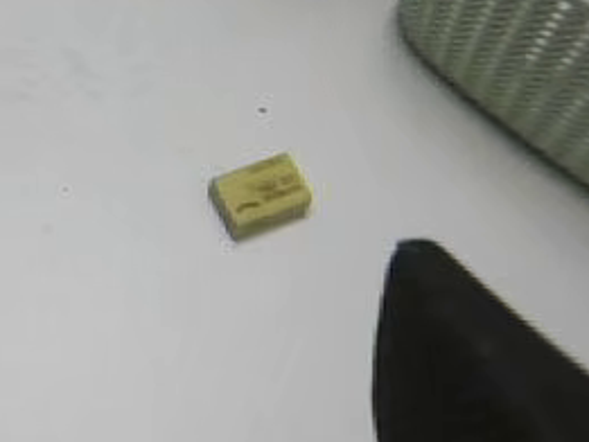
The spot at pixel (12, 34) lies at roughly 0.415 metres from the camera.
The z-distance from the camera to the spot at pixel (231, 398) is 0.367 metres.
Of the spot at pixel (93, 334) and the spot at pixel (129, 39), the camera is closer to the spot at pixel (93, 334).
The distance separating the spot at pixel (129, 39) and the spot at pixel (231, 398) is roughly 0.147 metres.
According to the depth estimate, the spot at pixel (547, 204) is 0.431 metres from the camera.
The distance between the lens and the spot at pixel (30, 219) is 0.380 metres.
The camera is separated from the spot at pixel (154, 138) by 0.406 metres.
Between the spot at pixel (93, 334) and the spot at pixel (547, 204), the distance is 0.178 metres.
